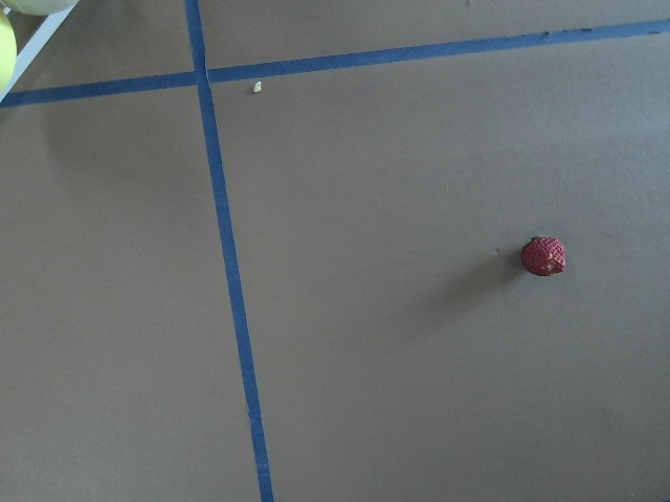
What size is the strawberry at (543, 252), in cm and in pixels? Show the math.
Physical size ≈ 2.9 cm
Opposite edges: (543, 236), (543, 275)
Size in the image = 275 − 236 = 39 px
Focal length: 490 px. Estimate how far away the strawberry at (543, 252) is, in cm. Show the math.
Depth = focal length × physical size ÷ size in the image = 490 × 2.9 ÷ 39 = 36.4 cm
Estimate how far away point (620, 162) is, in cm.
38.6
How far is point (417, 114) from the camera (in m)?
0.370
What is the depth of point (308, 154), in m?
0.366
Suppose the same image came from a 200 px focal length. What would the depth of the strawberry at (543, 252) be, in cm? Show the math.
Depth = focal length × physical size ÷ size in the image = 200 × 2.9 ÷ 39 = 14.9 cm
